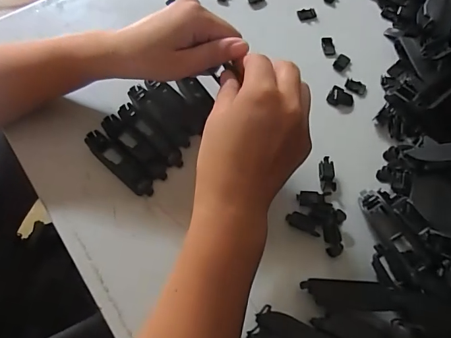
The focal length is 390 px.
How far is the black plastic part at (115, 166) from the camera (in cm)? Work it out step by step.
Edge pixels: (87, 133), (152, 193)
Physical size ~ 7.7 cm
Size in pixels = sqrt((152 - 87)**2 + (193 - 133)**2) = 88 px
Distance from the camera = focal length * physical size / size in pixels = 390 * 7.7 / 88 = 34.1 cm
